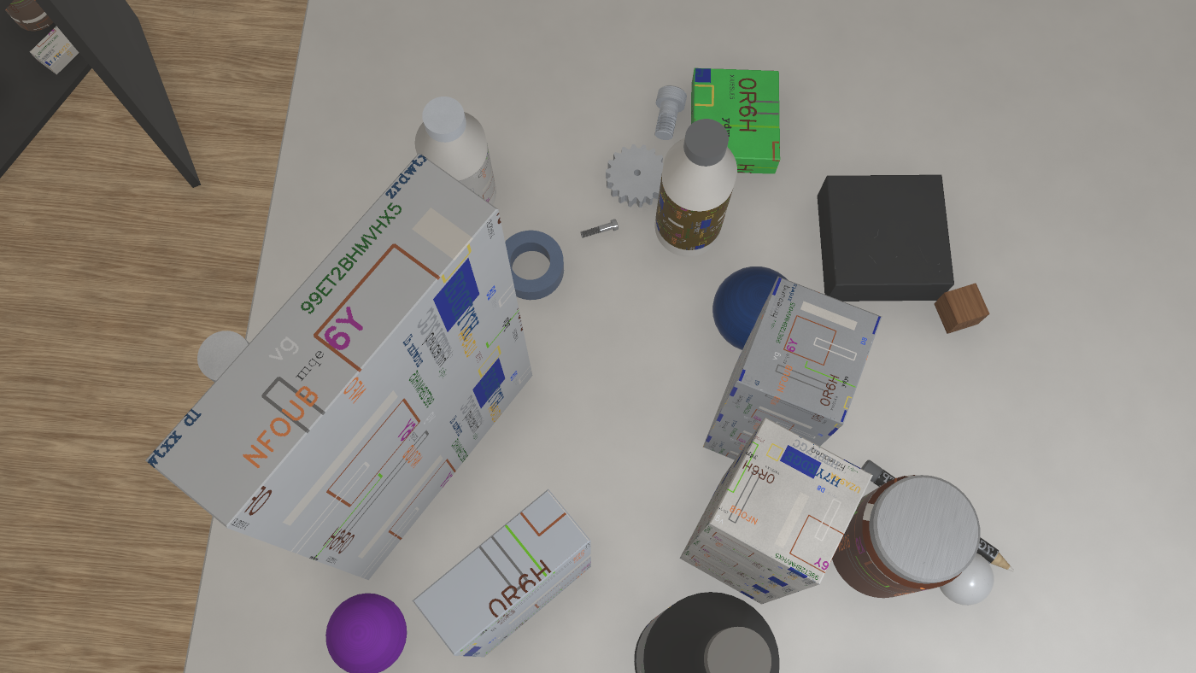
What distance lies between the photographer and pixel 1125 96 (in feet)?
3.049

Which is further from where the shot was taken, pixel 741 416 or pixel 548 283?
pixel 548 283

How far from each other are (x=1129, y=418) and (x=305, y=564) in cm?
64.8

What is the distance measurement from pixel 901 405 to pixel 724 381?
0.141 meters

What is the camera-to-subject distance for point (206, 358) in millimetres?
618

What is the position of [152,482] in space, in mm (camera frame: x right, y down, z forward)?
(-671, 221, 1624)

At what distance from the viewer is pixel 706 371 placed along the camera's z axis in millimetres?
856

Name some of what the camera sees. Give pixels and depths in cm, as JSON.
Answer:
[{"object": "bottle", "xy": [695, 190], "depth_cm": 77.2}, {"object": "bolt", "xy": [669, 110], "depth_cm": 90.1}]

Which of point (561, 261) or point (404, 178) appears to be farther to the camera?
point (561, 261)

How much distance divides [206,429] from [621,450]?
1.282 ft

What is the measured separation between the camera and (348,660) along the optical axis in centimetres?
74.4

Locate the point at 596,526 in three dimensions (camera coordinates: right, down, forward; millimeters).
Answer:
(-1, 145, 820)

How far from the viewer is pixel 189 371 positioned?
167.4 cm

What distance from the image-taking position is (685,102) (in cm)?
91.0

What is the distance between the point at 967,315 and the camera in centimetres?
84.3

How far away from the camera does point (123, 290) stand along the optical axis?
1712 millimetres

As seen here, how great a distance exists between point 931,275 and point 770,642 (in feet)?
1.173

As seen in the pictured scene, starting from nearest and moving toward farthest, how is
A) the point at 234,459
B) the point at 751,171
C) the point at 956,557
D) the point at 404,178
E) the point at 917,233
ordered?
the point at 234,459
the point at 404,178
the point at 956,557
the point at 917,233
the point at 751,171
